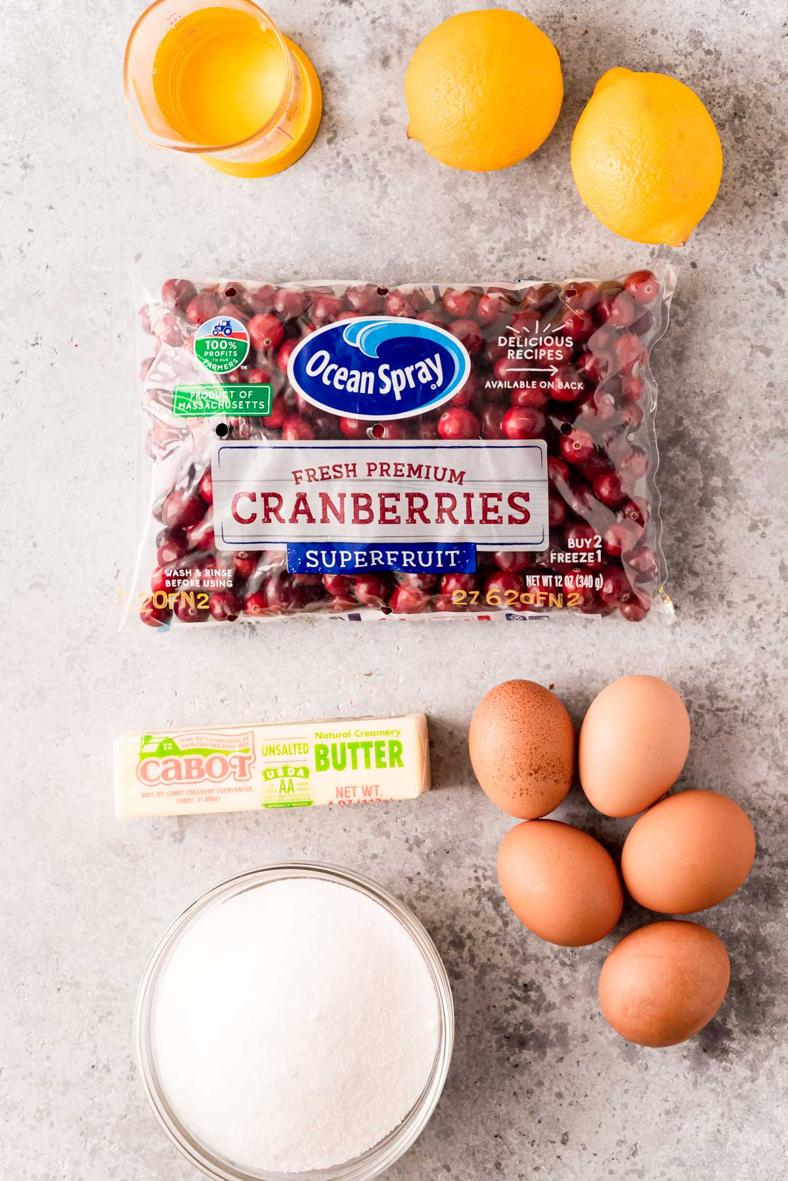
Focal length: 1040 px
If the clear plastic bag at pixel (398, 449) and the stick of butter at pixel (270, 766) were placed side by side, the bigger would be the clear plastic bag.
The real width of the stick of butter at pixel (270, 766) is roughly 1.2 inches.
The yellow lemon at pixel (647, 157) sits 15.1 inches from the camera.
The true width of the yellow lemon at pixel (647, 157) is 2.2 inches.
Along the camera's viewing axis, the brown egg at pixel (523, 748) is 14.9 inches out.
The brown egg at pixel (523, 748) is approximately 1.5 inches in width.
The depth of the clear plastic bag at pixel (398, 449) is 15.9 inches.
